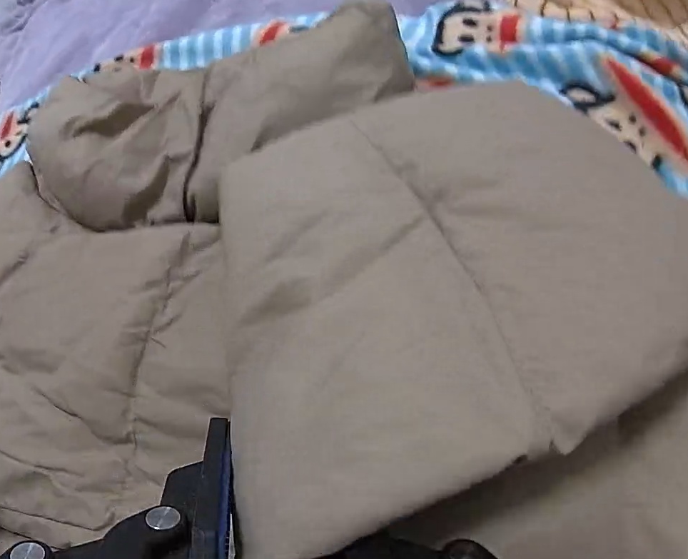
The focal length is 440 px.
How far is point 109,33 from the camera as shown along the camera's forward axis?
0.402 m

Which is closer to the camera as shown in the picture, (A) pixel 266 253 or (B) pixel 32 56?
(A) pixel 266 253

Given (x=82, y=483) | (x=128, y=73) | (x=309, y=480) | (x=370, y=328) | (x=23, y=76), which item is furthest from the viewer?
(x=23, y=76)

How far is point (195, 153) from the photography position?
19.9 cm

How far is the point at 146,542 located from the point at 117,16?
0.576 meters

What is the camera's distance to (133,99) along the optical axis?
214mm

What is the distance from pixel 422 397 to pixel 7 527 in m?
0.185

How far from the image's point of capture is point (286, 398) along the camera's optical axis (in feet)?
0.334

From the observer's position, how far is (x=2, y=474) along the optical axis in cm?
13.1

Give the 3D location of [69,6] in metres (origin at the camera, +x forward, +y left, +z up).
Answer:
(0.502, 0.399, 0.461)

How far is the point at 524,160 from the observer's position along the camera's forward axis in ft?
0.397

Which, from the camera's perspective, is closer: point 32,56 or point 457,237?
point 457,237

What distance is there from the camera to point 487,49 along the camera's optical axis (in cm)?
23.3

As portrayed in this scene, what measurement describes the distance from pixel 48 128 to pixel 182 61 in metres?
0.129

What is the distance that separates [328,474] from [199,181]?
0.156 m

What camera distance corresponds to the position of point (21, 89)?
397 millimetres

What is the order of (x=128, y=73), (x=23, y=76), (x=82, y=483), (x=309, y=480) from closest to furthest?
(x=309, y=480)
(x=82, y=483)
(x=128, y=73)
(x=23, y=76)

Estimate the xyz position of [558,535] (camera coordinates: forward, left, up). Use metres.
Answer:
(0.090, -0.060, -0.062)

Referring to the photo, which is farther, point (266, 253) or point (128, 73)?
point (128, 73)

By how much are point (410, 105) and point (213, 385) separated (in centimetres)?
12.3

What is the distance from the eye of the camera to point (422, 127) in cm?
13.9

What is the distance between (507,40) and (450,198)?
7.46 inches

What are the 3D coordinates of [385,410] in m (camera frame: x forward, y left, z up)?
(0.090, -0.009, -0.027)
